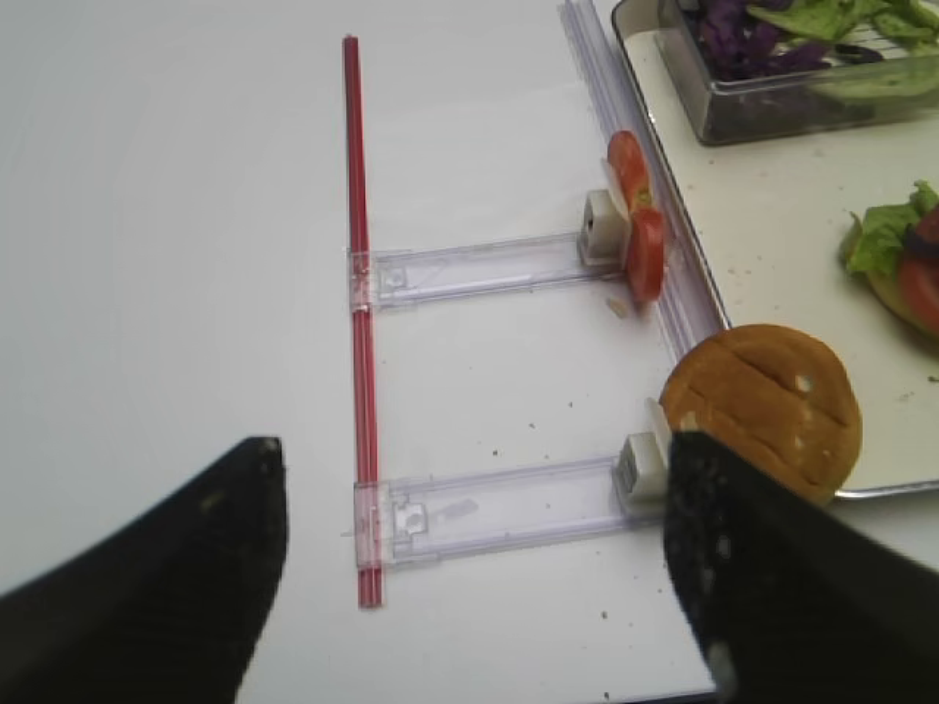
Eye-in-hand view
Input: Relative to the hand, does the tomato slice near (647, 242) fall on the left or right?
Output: right
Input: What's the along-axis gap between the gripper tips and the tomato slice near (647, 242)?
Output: 23.1 cm
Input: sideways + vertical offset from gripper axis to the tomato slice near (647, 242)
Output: right: 8.6 cm, down: 2.2 cm
